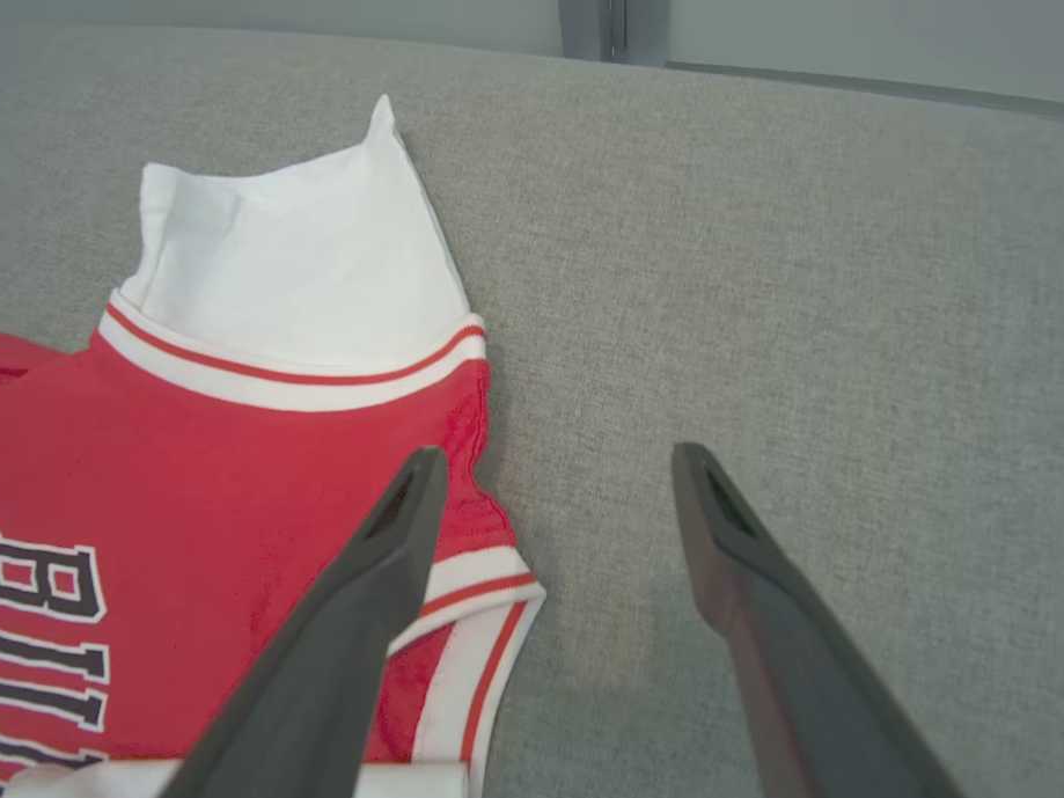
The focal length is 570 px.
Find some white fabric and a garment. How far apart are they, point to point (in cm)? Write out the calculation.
White fabric: at (308, 239), depth ≈ 22.7 cm
Garment: at (76, 513), depth ≈ 20.0 cm
Offset in the image plane ≈ 12.9 cm
Depth offset = 22.7 - 20.0 = 2.7 cm
Distance = √(offset in the image plane² + depth offset²) = √(12.9² + 2.7²) = 13.2 cm
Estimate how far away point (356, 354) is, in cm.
20.9
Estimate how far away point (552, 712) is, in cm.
16.8
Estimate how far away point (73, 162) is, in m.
0.260
